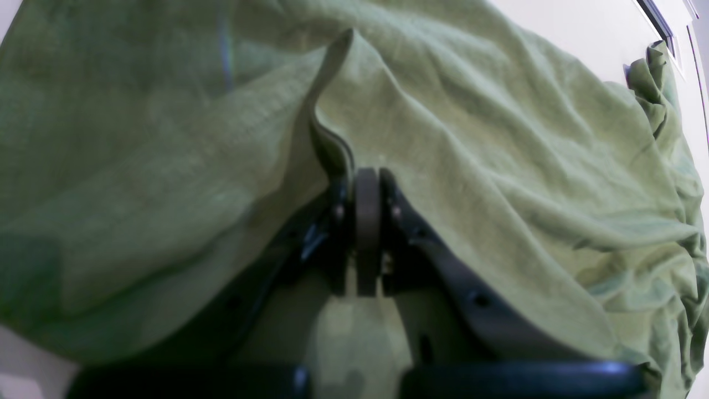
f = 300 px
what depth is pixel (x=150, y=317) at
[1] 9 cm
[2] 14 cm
1

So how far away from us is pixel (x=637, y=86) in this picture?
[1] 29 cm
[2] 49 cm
1

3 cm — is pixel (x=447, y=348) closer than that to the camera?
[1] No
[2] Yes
1

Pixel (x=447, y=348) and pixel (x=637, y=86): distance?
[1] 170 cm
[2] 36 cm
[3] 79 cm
2

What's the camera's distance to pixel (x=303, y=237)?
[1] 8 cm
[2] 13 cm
1

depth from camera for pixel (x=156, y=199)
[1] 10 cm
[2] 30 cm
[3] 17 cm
1

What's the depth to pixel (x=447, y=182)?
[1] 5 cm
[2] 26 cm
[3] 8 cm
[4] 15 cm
4

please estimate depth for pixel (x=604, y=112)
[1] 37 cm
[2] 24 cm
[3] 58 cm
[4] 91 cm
2

